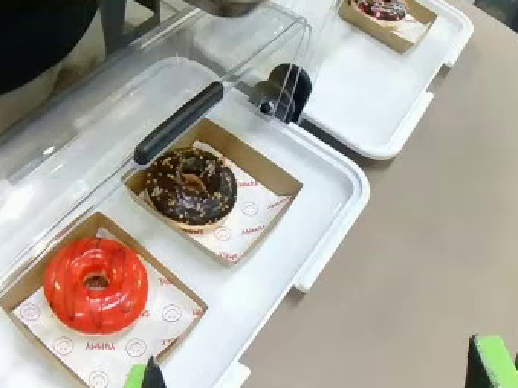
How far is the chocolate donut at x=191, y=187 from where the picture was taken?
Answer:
It's about 0.59 metres away.
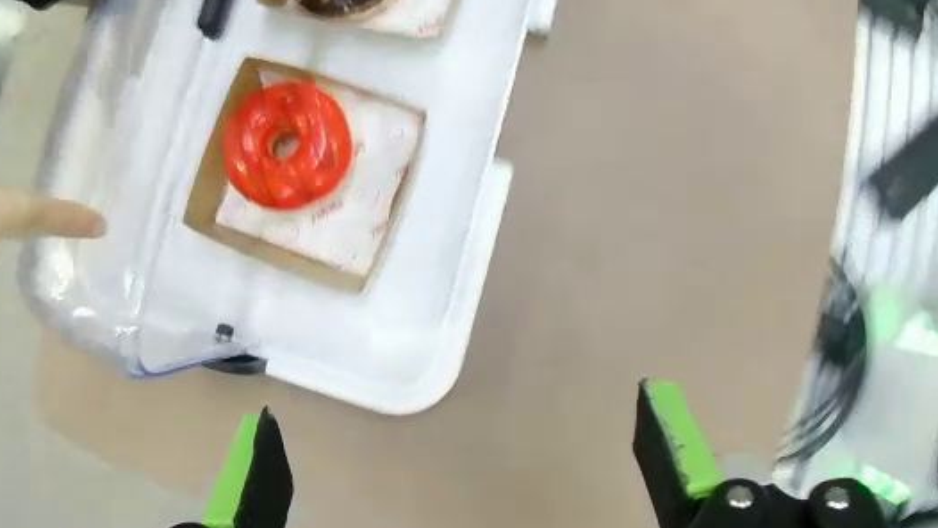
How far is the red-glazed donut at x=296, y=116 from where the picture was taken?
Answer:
It's about 0.41 metres away.
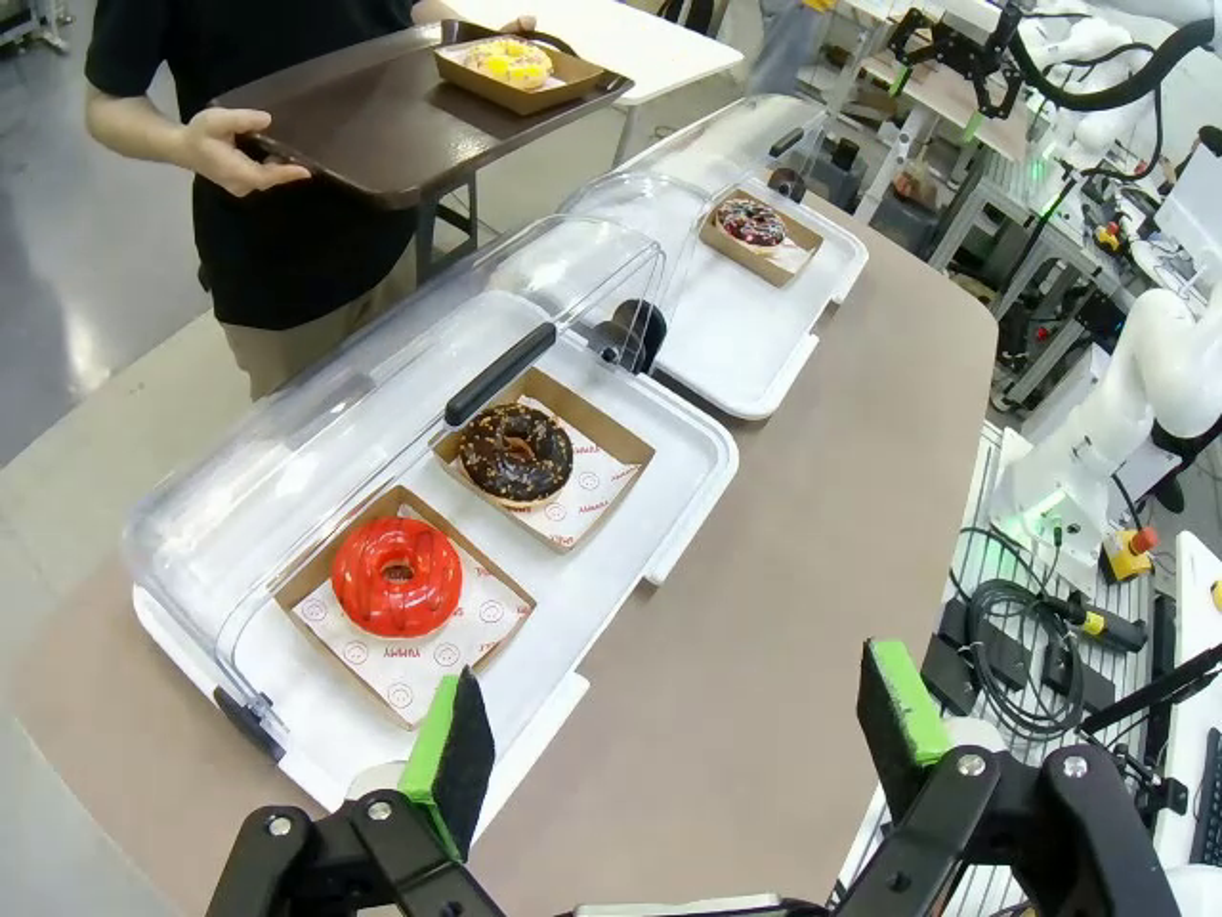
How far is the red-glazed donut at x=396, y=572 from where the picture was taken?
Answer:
It's about 0.50 metres away.
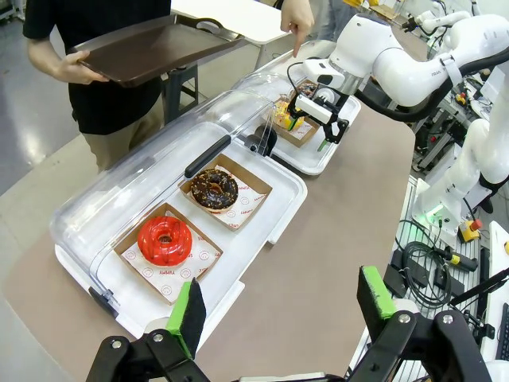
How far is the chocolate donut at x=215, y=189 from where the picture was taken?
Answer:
It's about 0.59 metres away.
